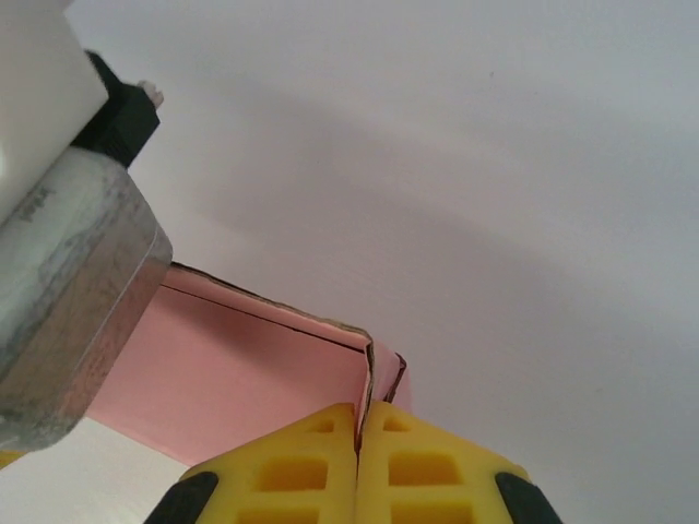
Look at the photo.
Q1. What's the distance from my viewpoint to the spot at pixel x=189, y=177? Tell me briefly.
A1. Approximately 0.284 m.

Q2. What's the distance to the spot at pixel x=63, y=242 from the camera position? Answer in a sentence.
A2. It's roughly 0.062 m from the lens.

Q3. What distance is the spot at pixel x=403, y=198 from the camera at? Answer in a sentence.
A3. I'd say 0.243 m.

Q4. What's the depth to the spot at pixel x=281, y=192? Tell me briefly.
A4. About 0.262 m.

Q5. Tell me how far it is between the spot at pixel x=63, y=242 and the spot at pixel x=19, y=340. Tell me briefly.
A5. Straight line: 0.015 m.

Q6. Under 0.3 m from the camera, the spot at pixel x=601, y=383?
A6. yes

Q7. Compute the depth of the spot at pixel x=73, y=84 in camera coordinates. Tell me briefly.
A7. 0.061 m, roughly.

